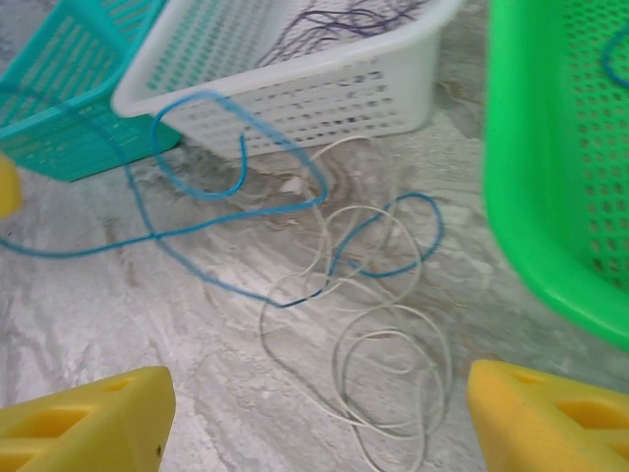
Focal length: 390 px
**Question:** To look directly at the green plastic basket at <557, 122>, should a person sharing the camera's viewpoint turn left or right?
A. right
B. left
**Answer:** A

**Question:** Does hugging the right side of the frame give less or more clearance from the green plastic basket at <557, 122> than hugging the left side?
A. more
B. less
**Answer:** B

